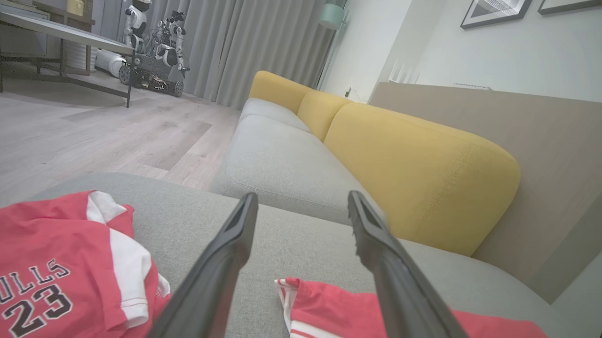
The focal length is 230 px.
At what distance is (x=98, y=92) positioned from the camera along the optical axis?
1.894m

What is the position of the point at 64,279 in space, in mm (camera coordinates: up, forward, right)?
(-81, 175, -191)

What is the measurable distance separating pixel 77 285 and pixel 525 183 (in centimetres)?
107.4

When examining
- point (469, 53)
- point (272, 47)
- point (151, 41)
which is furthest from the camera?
point (272, 47)

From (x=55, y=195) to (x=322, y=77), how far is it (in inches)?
139.10

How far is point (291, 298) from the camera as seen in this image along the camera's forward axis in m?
0.261

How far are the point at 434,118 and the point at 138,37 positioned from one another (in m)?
3.398

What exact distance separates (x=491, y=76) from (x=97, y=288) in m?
1.703

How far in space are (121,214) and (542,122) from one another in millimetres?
1129

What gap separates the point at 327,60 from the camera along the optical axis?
3.350 meters

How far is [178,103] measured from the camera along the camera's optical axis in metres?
2.602

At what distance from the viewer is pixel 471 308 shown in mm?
373

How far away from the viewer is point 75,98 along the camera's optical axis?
1.605 meters

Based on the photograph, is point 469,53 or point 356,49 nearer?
point 469,53

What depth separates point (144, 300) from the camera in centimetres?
18.2

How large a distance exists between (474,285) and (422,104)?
1107 mm

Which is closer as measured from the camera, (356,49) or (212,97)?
(356,49)

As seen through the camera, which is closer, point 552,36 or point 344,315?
point 344,315

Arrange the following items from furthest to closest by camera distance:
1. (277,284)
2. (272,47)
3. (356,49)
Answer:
(272,47), (356,49), (277,284)

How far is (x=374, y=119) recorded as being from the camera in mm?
1131

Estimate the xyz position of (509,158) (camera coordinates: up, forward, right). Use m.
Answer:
(0.062, 0.681, 0.636)

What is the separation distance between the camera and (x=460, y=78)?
1400 mm

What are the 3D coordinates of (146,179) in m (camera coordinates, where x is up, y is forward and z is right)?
(-0.001, 0.432, -0.293)
